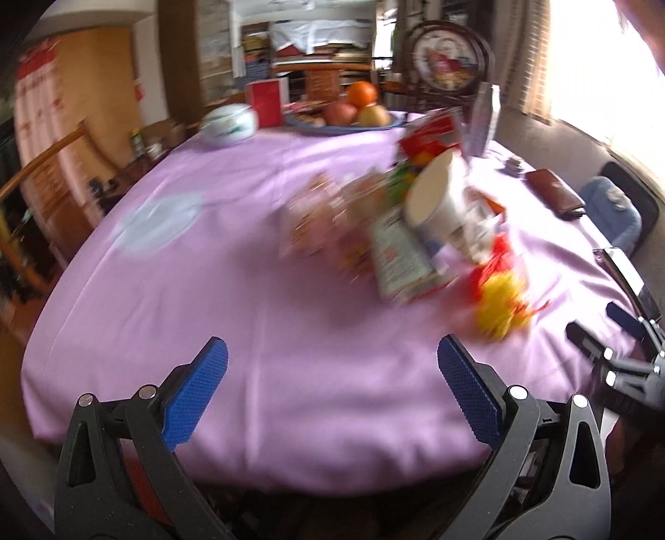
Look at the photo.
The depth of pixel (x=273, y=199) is 33cm.
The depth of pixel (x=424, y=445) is 13cm.
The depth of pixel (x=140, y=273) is 23cm.
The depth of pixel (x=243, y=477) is 11cm.
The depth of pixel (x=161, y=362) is 16cm.
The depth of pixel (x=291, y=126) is 60cm.
